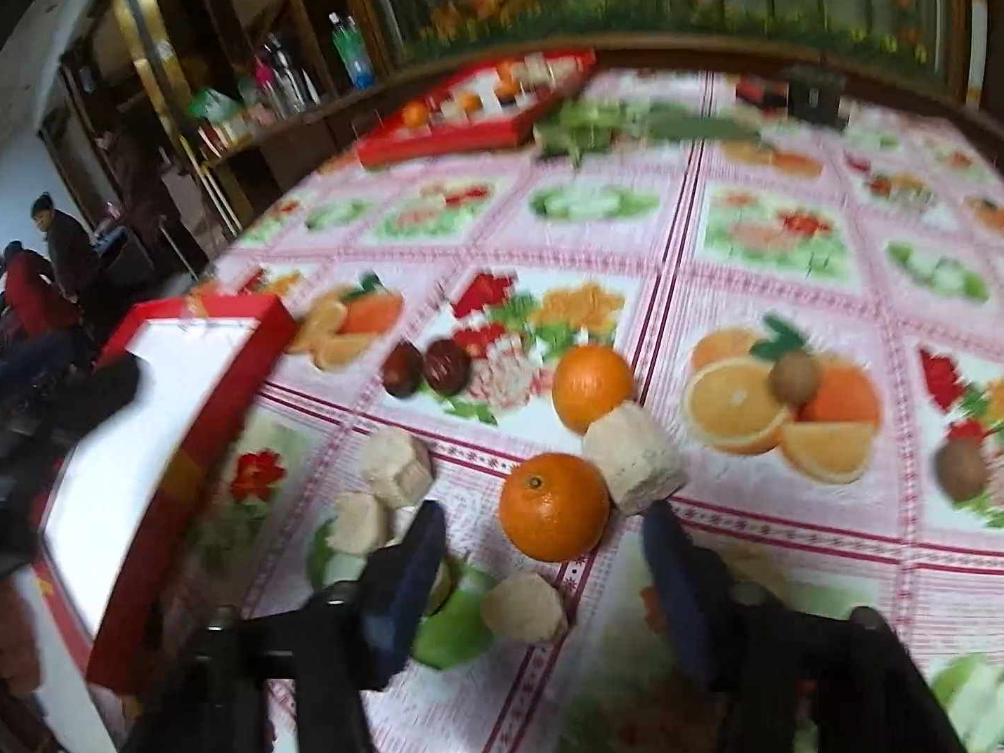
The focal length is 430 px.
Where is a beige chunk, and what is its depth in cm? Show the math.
Position in the image: (634, 459)
Edge pixels: (603, 478), (669, 433)
Size in the image = √((669 - 603)² + (478 - 433)²) = 80 px
Physical size ≈ 2.5 cm
Distance from the camera = focal length × physical size / size in the image = 430 × 2.5 / 80 = 13.4 cm
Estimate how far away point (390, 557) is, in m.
0.09
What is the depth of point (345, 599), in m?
0.07
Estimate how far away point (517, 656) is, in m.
0.12
